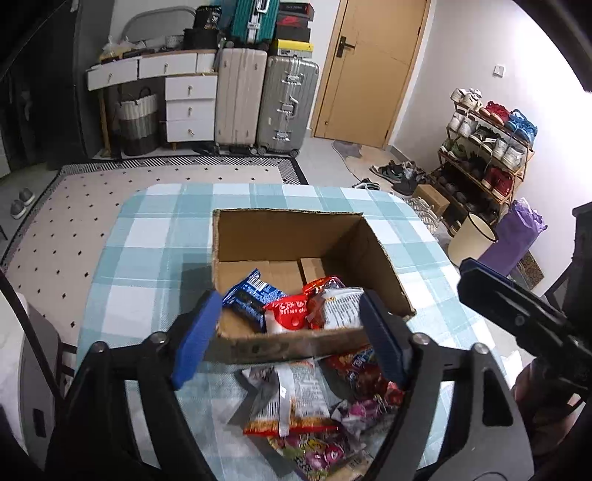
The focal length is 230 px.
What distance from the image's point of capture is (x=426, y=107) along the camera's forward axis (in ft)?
6.811

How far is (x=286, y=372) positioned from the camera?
0.224 m

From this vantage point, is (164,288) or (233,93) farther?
(233,93)

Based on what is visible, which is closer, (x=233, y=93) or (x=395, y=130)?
(x=233, y=93)

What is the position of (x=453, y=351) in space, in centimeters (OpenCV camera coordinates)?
(7.4, 5.4, 7.4)

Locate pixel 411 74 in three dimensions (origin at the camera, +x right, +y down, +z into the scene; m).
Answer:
(1.519, -1.995, 2.054)

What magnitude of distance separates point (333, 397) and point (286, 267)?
0.751 ft

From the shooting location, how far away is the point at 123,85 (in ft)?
4.290

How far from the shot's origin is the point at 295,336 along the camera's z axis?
0.638 feet

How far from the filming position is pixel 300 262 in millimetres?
402

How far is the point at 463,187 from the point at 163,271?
2.160 m

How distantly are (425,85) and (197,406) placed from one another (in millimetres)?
3244

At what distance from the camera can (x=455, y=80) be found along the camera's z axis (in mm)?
1539

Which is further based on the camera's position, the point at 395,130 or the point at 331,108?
the point at 395,130

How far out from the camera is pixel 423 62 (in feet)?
6.306

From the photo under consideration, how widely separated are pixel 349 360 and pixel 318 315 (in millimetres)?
82

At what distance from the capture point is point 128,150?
1.458 metres

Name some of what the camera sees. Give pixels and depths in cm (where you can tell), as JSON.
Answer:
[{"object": "open cardboard box", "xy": [281, 237], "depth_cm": 35.5}, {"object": "blue packet", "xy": [251, 296], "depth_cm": 30.4}, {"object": "shoe rack", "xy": [488, 148]}, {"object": "dotted rug", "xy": [111, 192], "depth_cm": 117.2}, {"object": "wooden door", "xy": [370, 67], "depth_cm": 192.5}, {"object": "purple bag", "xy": [518, 237]}]
